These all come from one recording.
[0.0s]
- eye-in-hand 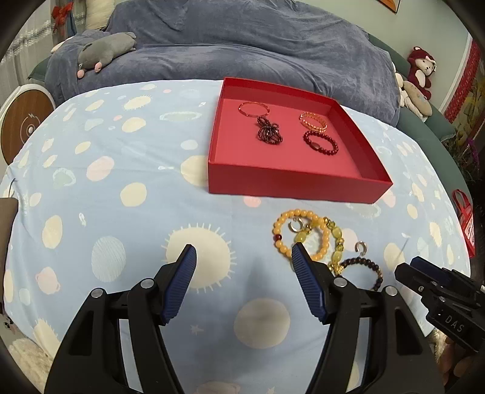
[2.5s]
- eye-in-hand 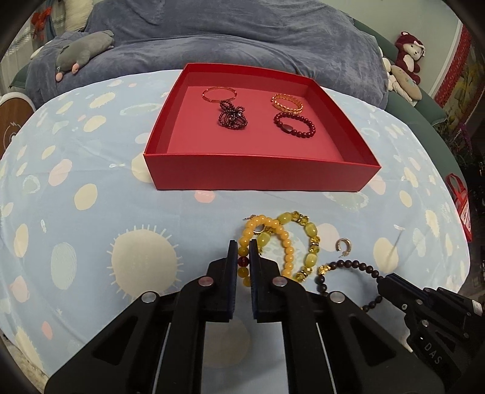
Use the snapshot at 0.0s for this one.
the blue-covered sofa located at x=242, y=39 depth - 85.2 cm
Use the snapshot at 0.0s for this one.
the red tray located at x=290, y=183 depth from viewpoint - 19.3 cm
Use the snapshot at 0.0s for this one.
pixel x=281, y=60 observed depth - 76.4 cm
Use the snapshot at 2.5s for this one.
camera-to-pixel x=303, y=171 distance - 16.6 cm
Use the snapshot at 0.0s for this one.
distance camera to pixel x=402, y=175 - 30.6 cm
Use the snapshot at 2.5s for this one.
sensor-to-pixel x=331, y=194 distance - 20.3 cm
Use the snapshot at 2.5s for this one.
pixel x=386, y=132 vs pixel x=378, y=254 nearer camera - pixel x=378, y=254
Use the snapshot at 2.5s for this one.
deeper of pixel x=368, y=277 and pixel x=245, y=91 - pixel x=245, y=91
